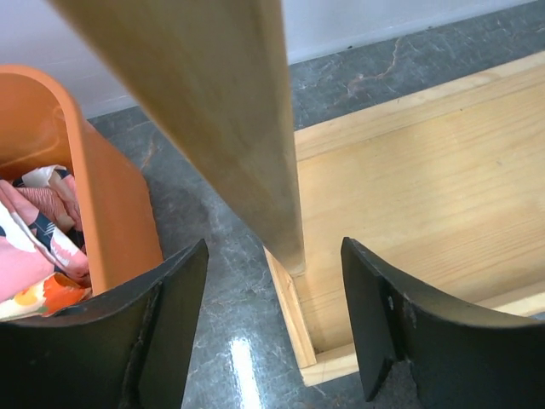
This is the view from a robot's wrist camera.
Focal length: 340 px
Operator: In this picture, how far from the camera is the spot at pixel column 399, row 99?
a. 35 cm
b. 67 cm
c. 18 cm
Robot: a
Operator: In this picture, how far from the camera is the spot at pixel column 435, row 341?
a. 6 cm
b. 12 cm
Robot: a
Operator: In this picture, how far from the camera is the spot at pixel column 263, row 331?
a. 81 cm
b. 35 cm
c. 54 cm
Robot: b
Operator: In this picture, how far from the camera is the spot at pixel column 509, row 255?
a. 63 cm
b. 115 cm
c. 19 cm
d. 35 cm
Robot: d
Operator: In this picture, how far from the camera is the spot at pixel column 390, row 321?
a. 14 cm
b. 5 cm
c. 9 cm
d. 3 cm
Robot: c
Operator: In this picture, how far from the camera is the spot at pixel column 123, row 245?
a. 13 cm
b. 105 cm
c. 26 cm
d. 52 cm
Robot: c
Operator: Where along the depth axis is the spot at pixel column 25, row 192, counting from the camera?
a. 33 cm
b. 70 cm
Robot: a
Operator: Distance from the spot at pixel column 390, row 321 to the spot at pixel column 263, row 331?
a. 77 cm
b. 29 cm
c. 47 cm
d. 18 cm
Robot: b
